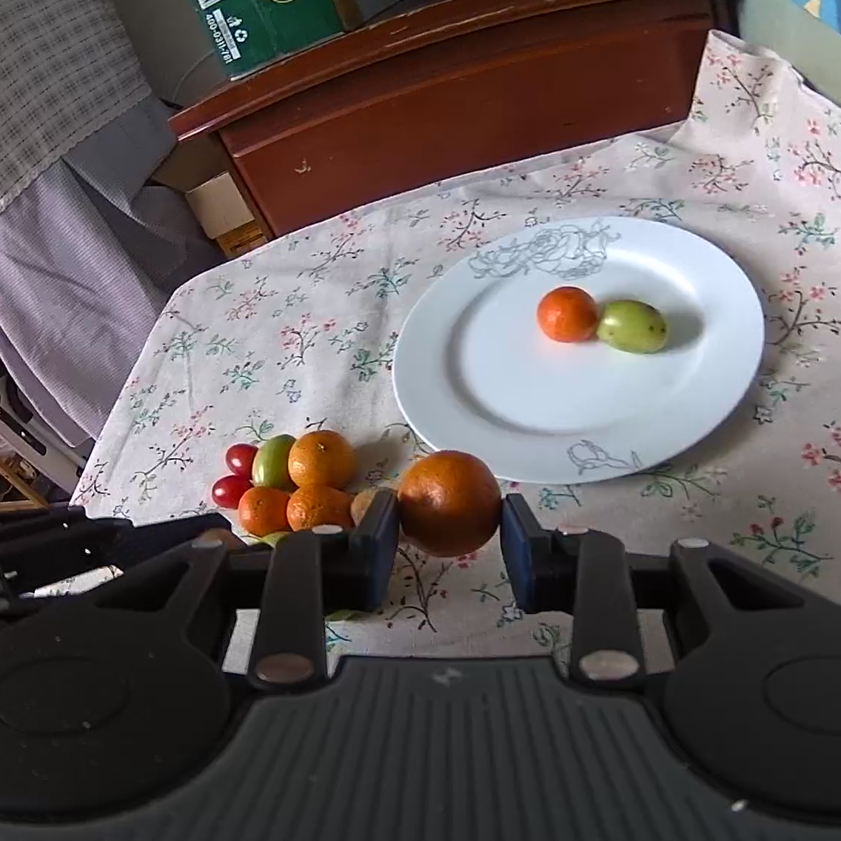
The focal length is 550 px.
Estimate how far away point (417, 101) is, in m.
0.406
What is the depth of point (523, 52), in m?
0.372
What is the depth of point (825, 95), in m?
0.250
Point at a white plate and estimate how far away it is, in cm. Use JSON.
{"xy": [483, 384], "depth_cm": 29.5}
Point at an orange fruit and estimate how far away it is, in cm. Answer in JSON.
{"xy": [451, 501], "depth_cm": 13.6}
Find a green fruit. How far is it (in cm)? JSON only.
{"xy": [631, 328], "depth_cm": 26.0}
